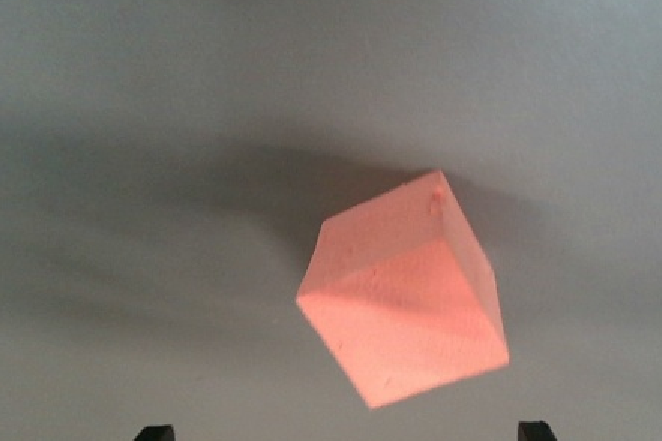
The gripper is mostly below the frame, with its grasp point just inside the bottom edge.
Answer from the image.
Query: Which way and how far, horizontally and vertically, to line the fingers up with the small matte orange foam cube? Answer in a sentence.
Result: The sideways and vertical offset from the gripper's axis to the small matte orange foam cube is 1.6 cm to the right and 3.0 cm up.
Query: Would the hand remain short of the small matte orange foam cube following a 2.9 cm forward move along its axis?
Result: yes
